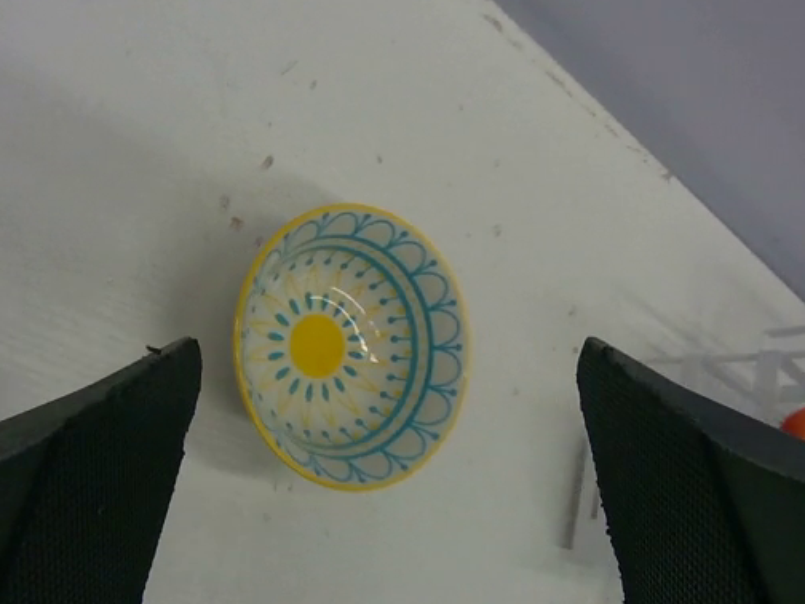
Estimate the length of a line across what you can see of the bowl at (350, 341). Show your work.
Physical size: about 12.0 cm
Opposite edges: (351, 205), (351, 489)
Size in the image = 489 - 205 = 284 px
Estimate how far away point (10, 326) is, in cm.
23.2
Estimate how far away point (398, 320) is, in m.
0.32
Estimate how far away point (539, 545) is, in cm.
39.2
